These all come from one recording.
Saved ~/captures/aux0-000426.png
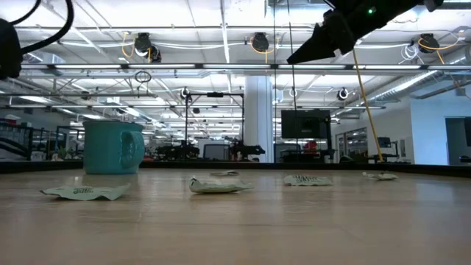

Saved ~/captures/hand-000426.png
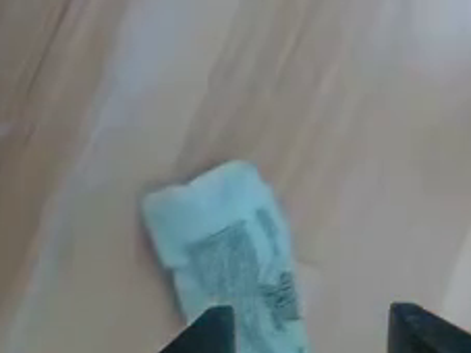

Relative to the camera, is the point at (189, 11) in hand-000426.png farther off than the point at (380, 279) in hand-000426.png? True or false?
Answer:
False.
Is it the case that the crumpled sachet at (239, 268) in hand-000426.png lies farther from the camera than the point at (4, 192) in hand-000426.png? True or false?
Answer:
True.
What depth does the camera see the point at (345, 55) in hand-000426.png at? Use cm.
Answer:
16.8 centimetres.
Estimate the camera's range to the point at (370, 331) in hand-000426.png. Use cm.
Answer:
18.8 centimetres.
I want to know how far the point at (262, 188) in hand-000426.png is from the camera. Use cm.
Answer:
15.6 centimetres.
